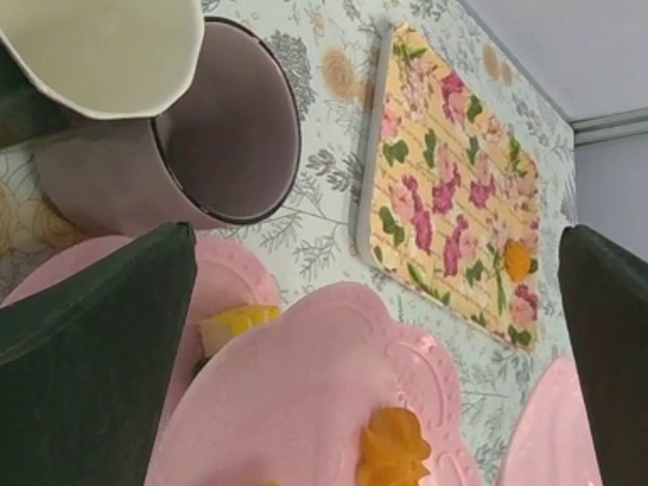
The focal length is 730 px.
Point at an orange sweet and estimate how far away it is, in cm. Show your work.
Pixel: (392, 469)
Edge pixels: (361, 458), (422, 464)
Apparent span = √((422 - 361)² + (464 - 458)²) = 61 px
Actual span ≈ 2.7 cm
Distance from the camera = focal length · actual span / apparent span = 730 · 2.7 / 61 = 32.3 cm
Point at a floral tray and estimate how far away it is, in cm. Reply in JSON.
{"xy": [446, 230], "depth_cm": 61.9}
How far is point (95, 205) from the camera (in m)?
0.307
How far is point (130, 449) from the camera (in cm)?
11.1
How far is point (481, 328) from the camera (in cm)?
64.5
